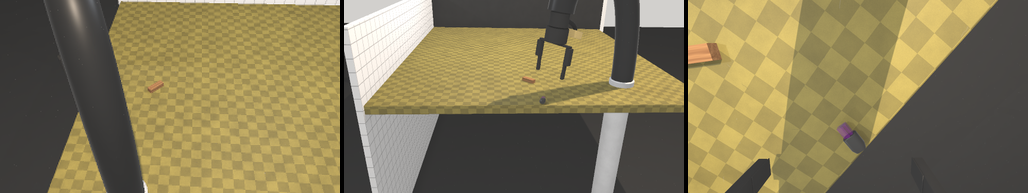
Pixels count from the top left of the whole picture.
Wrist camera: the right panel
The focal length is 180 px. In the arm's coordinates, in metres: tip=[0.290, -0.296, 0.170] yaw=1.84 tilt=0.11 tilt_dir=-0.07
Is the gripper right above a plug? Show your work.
Plug: pixel (852, 138)
Where the gripper would land: (849, 115)
Offset right in the picture: about 0.003 m
Offset up in the picture: about -0.023 m
Picture right, in the arm's axes = (cos(yaw), sin(yaw)) = (cos(1.84), sin(1.84)) = (-0.266, 0.964)
Picture up, in the arm's axes = (-sin(yaw), cos(yaw)) = (-0.964, -0.266)
Move = offset right * picture right + offset up * picture up = 0.003 * (-0.266, 0.964) + (-0.023) * (-0.964, -0.266) = (0.021, 0.009) m
New position = tip + move = (0.290, -0.296) + (0.021, 0.009) = (0.311, -0.287) m
Distance to move = sqrt(0.021^2 + 0.009^2) = 0.023 m
Lined up (within 0.02 m)? 0.023 >= 0.02, so no
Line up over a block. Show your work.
Block: pixel (703, 53)
Where the gripper would land: (849, 115)
Offset right in the picture: about -0.141 m
Offset up in the picture: about 0.070 m
Picture right, in the arm's axes = (cos(yaw), sin(yaw)) = (cos(1.84), sin(1.84)) = (-0.266, 0.964)
Picture up, in the arm's axes = (-sin(yaw), cos(yaw)) = (-0.964, -0.266)
Move = offset right * picture right + offset up * picture up = -0.141 * (-0.266, 0.964) + 0.070 * (-0.964, -0.266) = (-0.030, -0.155) m
New position = tip + move = (0.290, -0.296) + (-0.030, -0.155) = (0.260, -0.451) m
Distance to move = sqrt((-0.030)^2 + (-0.155)^2) = 0.158 m
Lined up before the move (within 0.02 m)? 0.158 >= 0.02, so no
